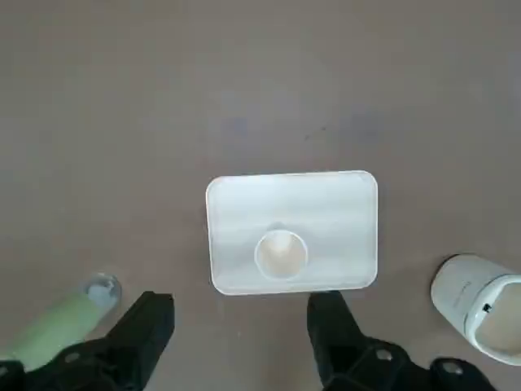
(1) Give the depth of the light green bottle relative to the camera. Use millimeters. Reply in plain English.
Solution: Roughly 463 mm.
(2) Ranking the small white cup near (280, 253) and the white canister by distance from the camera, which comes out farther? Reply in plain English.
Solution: My answer is the small white cup.
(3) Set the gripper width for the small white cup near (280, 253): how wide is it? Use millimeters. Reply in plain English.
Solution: My estimate is 97 mm.
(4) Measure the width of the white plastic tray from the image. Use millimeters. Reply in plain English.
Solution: Just about 305 mm.
